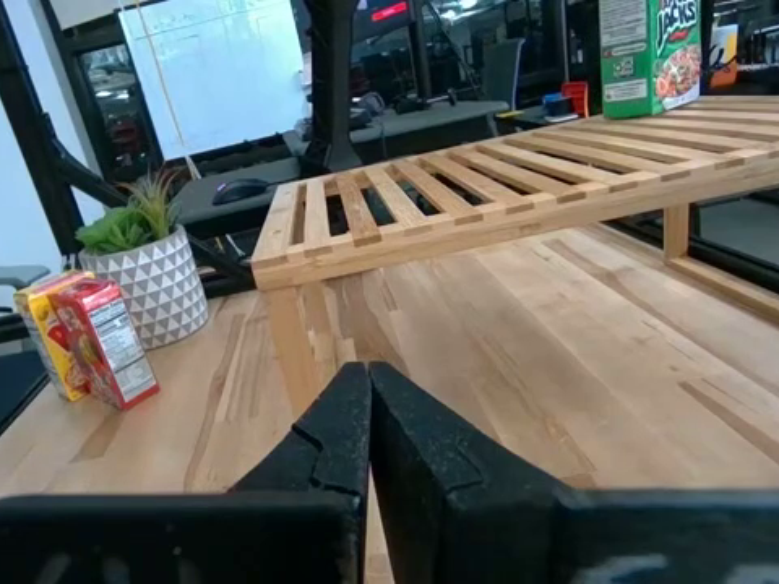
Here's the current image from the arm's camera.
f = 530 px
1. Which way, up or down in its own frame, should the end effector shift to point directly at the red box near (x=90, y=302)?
down
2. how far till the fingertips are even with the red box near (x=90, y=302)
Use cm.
35.3
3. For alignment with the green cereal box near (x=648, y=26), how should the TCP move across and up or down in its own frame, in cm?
23.3 to the right, then 10.6 up
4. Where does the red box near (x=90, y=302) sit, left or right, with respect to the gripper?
left
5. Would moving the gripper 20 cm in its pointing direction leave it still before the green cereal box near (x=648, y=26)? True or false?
true
